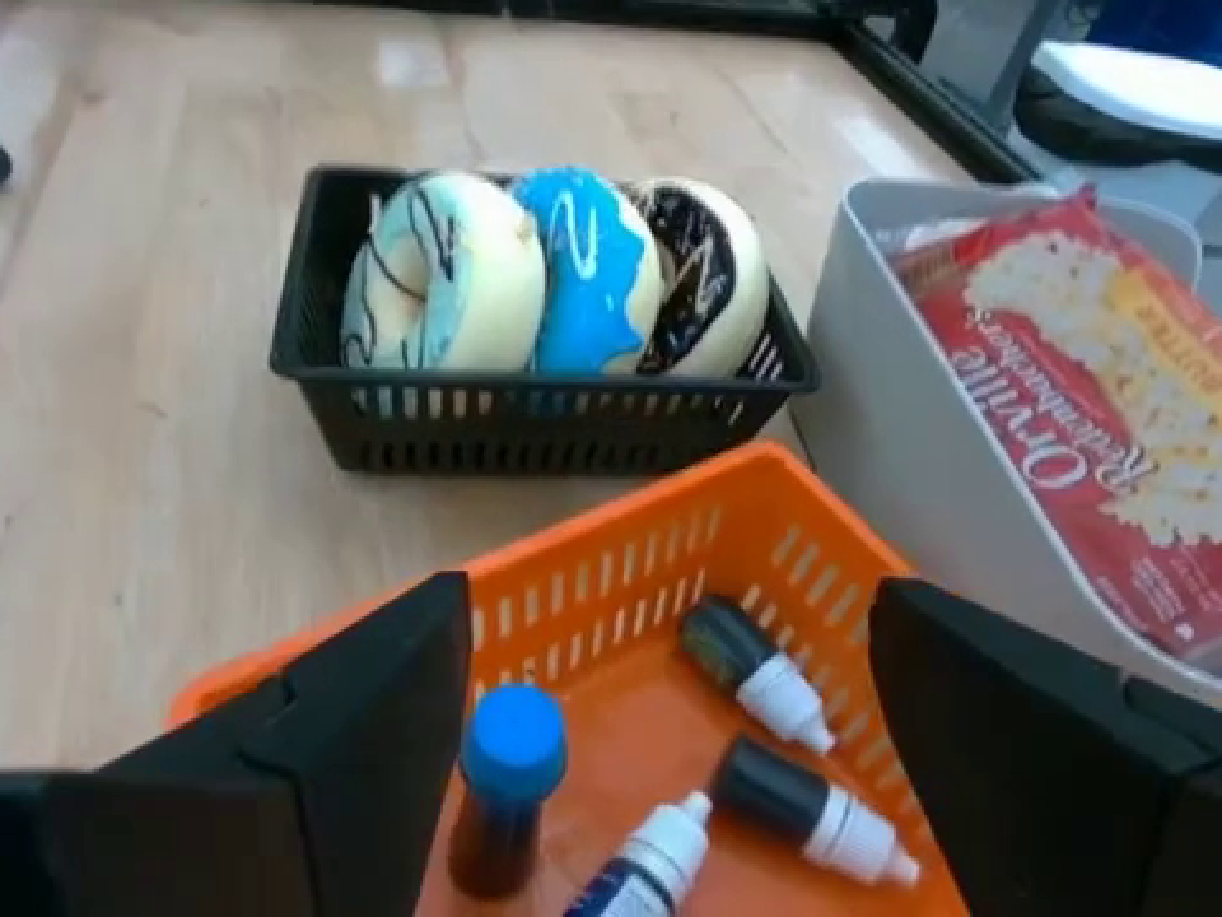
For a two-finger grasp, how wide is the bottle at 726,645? approximately 0.6 in
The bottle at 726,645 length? approximately 1.9 in
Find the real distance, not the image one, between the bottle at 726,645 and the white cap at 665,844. approximately 2.1 in
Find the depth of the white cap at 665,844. approximately 6.8 in
